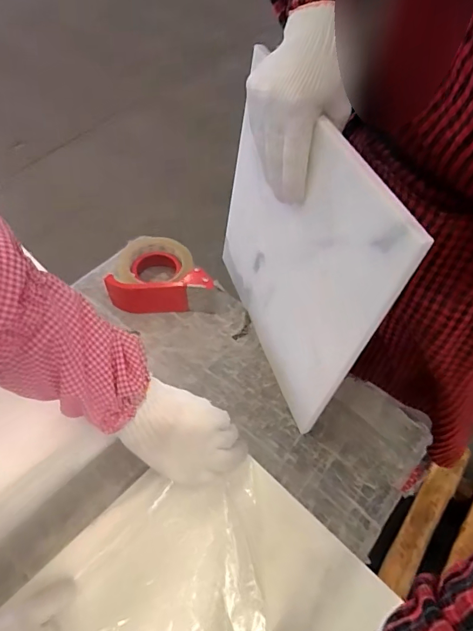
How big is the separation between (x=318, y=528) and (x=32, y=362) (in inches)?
13.15

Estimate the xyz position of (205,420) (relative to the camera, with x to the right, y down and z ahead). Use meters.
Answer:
(-0.031, 0.105, 0.425)

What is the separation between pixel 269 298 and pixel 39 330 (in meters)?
0.305

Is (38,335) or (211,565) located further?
(211,565)

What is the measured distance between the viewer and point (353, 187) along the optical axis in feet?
1.094

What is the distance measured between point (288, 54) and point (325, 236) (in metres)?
0.164

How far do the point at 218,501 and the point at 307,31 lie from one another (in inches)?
17.86

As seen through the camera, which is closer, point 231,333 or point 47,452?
point 47,452

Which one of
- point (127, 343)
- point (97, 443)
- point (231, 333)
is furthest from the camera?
point (231, 333)

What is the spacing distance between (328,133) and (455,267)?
0.203 metres

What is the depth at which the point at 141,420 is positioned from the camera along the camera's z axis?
15.72 inches

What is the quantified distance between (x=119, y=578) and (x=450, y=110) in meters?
0.497

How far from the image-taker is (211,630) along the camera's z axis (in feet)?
1.268

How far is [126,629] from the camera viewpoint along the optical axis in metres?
0.388

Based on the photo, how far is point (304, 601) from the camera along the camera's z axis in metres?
0.408

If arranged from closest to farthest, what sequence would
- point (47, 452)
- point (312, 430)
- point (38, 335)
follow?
point (38, 335)
point (47, 452)
point (312, 430)

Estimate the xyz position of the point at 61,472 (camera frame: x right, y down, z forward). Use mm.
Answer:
(-184, 165, 446)

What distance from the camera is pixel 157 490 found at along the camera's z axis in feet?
1.477

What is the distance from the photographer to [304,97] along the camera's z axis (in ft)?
1.145

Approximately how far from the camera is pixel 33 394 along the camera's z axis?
0.335 m

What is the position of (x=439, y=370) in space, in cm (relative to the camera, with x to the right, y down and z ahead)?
(25.8, 7.0, 53.9)

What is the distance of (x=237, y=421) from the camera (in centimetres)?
51.7
